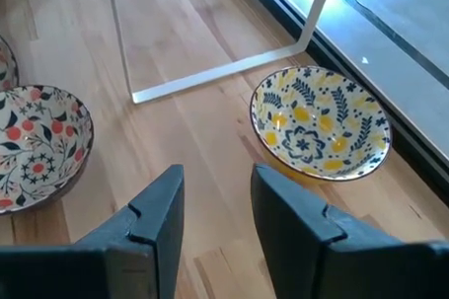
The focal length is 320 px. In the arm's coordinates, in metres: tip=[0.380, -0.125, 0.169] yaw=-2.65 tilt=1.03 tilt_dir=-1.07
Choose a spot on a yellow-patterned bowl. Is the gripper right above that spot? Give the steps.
Yellow-patterned bowl: at (321, 127)
Going straight down, the gripper lands at: (207, 288)
Gap right in the image ≈ 0.118 m
Gap up in the image ≈ 0.141 m
Image right, in the arm's axes = (cos(yaw), sin(yaw)) = (cos(-2.65), sin(-2.65)) = (-0.882, -0.472)
Image up, in the arm's axes = (-sin(yaw), cos(yaw)) = (0.472, -0.882)
Move = gap right × image right + gap up × image up = 0.118 × (-0.882, -0.472) + 0.141 × (0.472, -0.882) = (-0.038, -0.180) m
New position = tip + move = (0.380, -0.125) + (-0.038, -0.180) = (0.342, -0.305) m
Distance to move = √((-0.038)² + (-0.180)²) = 0.184 m
Lined up (within 0.02 m)? 0.184 ≥ 0.02, so no
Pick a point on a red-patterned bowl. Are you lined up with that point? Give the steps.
Red-patterned bowl: at (17, 145)
Going straight down, the gripper lands at: (207, 288)
Gap right in the image ≈ -0.171 m
Gap up in the image ≈ 0.111 m
Image right, in the arm's axes = (cos(yaw), sin(yaw)) = (cos(-2.65), sin(-2.65)) = (-0.882, -0.472)
Image up, in the arm's axes = (-sin(yaw), cos(yaw)) = (0.472, -0.882)
Move = gap right × image right + gap up × image up = -0.171 × (-0.882, -0.472) + 0.111 × (0.472, -0.882) = (0.203, -0.017) m
New position = tip + move = (0.380, -0.125) + (0.203, -0.017) = (0.583, -0.142) m
Distance to move = √(0.203² + (-0.017)²) = 0.204 m
Lined up (within 0.02 m)? 0.204 ≥ 0.02, so no
